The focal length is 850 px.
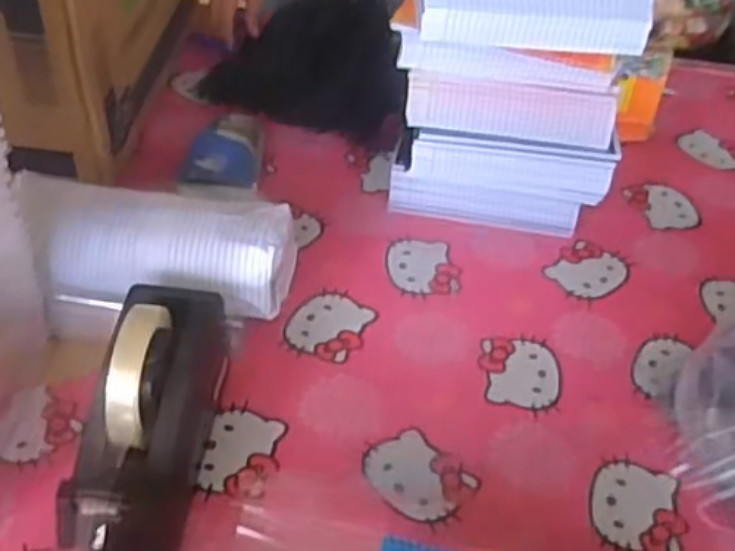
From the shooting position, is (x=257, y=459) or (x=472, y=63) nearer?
(x=257, y=459)

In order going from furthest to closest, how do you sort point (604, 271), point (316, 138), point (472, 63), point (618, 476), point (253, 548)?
point (316, 138) > point (604, 271) > point (472, 63) > point (618, 476) > point (253, 548)

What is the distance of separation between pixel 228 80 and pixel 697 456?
27.85 inches

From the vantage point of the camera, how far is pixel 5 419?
2.324 ft

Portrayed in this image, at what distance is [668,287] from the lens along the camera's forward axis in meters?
0.87

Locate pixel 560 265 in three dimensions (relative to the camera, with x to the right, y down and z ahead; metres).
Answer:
(0.202, -0.011, 0.886)

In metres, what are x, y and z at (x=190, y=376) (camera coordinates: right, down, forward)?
(-0.133, 0.076, 0.647)

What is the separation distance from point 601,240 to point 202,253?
0.44 m

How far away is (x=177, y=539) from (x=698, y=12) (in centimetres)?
214.0

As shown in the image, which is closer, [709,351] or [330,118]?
[709,351]

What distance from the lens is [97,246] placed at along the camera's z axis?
74.1cm

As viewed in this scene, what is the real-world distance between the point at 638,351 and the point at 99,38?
1.987 feet

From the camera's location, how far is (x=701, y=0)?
2239 millimetres

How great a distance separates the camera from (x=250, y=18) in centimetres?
112.2

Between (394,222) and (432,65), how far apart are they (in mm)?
188

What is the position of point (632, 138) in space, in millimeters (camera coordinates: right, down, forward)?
(336, -173, 1061)

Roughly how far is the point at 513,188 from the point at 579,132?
0.300 ft

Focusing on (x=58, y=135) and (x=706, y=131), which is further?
(x=706, y=131)

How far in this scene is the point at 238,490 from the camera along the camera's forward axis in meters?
0.67

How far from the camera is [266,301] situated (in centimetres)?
74.8

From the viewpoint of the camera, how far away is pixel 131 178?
0.92 meters

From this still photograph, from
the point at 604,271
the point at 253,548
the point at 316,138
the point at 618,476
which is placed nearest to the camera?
the point at 253,548

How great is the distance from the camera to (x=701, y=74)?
1.17 m
